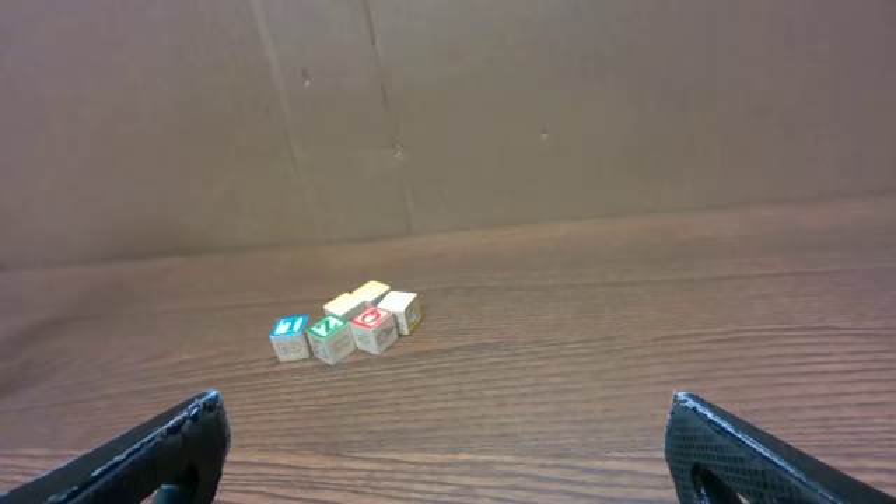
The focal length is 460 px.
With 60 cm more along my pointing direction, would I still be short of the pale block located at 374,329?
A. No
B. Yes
A. No
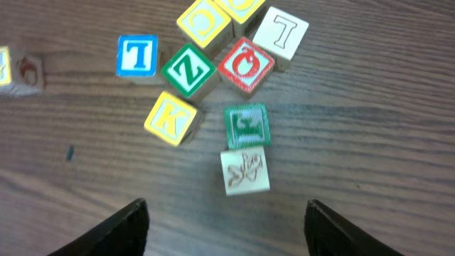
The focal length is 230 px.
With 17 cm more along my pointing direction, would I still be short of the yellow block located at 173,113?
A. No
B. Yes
A. No
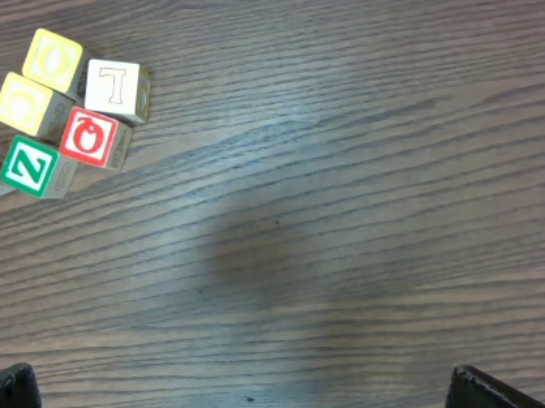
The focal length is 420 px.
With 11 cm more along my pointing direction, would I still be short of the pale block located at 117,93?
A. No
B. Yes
B. Yes
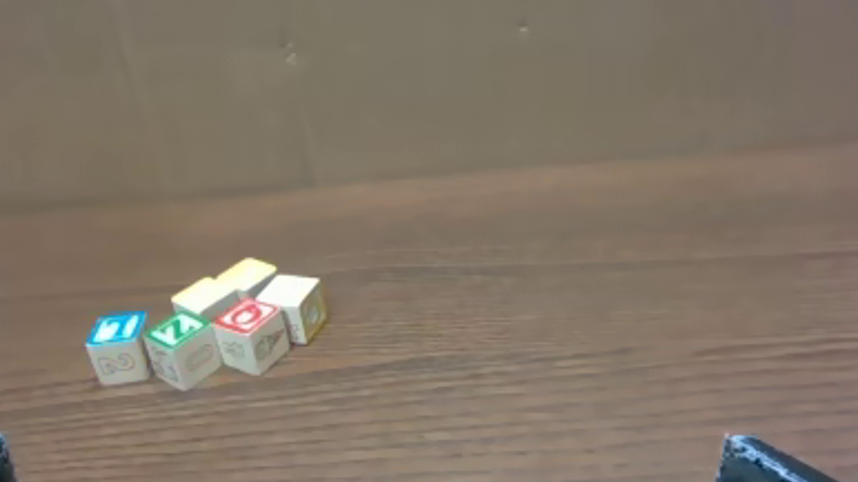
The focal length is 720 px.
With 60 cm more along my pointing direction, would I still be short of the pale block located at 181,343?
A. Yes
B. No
B. No
